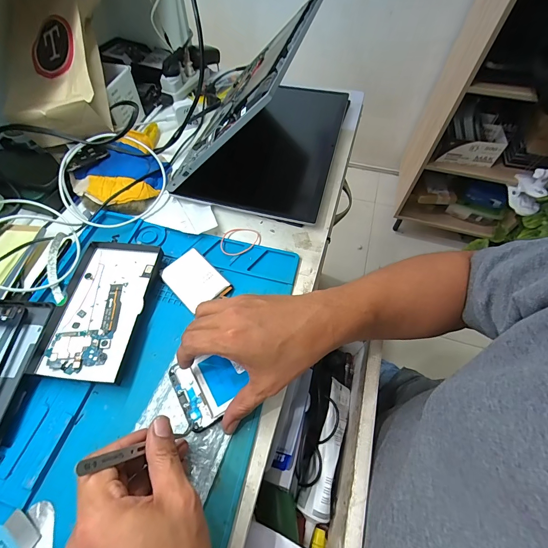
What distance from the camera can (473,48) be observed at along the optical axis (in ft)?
2.707

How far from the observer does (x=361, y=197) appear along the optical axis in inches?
60.57

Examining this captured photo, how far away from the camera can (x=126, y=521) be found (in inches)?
7.66

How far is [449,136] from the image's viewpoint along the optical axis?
97.2 cm

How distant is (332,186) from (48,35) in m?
0.518

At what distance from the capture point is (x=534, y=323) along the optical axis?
0.837 feet

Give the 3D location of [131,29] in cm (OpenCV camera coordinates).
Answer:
(-34.7, -59.4, 69.1)

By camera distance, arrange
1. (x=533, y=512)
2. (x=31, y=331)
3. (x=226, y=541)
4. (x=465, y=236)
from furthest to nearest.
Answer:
(x=465, y=236) > (x=31, y=331) > (x=226, y=541) > (x=533, y=512)

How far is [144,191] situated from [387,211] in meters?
1.243

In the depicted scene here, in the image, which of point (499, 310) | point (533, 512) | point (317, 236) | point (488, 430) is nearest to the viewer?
point (533, 512)

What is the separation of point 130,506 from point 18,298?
31.1 cm

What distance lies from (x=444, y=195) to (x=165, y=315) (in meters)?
1.185

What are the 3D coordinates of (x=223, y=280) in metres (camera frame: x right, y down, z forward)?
(-0.068, 0.007, 0.399)

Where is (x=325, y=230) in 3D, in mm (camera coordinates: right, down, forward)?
(75, -66, 457)

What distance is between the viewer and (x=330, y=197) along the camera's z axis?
0.489m

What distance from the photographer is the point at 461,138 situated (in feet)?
3.287

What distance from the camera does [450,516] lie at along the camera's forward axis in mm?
250

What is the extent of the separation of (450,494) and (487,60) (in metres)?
0.941

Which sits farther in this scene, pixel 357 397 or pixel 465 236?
pixel 465 236

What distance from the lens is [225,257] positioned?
1.388ft

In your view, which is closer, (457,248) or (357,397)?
(357,397)

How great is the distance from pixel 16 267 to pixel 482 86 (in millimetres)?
1119

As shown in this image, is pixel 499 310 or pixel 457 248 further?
pixel 457 248
